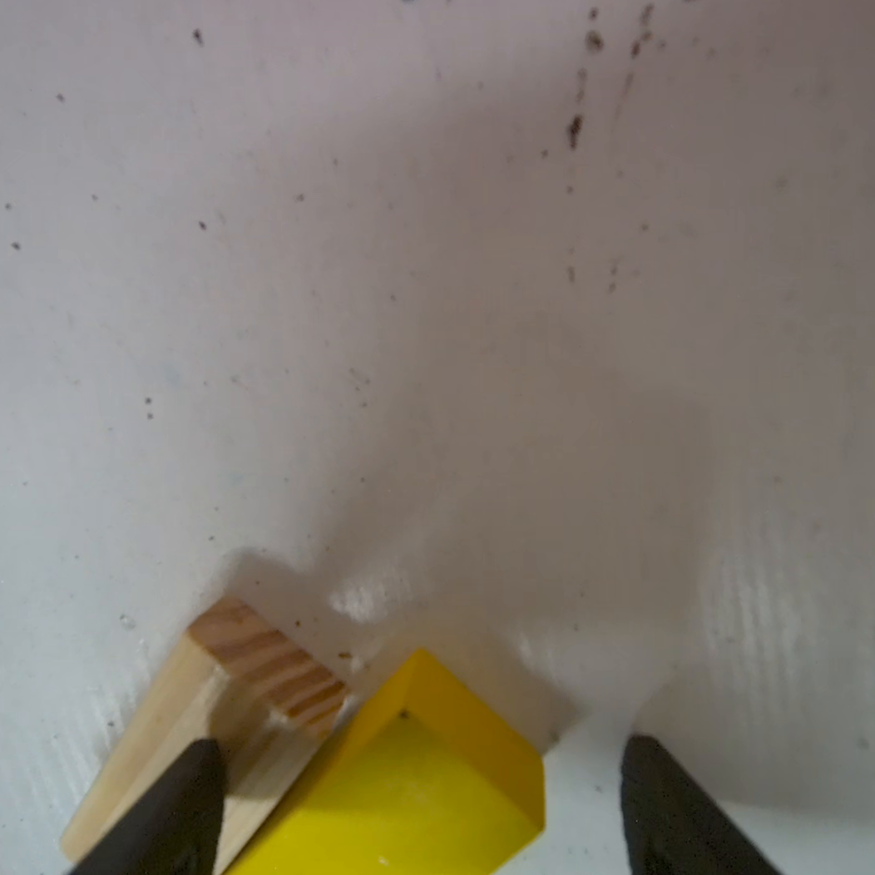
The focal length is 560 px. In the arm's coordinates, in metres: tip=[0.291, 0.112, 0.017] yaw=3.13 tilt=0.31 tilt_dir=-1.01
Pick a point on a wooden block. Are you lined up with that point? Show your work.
Wooden block: pixel (412, 807)
Spot straight below the gripper: (415, 777)
Error right in the picture ≈ 0.000 m
Error up in the picture ≈ -0.004 m
Picture right, in the arm's axes = (cos(yaw), sin(yaw)) = (cos(3.13), sin(3.13)) = (-1.000, 0.012)
Picture up, in the arm's axes = (-sin(yaw), cos(yaw)) = (-0.012, -1.000)
Move = error right * picture right + error up * picture up = 0.000 * (-1.000, 0.012) + (-0.004) * (-0.012, -1.000) = (0.000, 0.004) m
Goal = tip + move = (0.291, 0.112) + (0.000, 0.004) = (0.291, 0.116) m
Length of the move = sqrt(0.000^2 + 0.004^2) = 0.004 m
Lined up (within 0.02 m)? 0.004 < 0.02, so yes
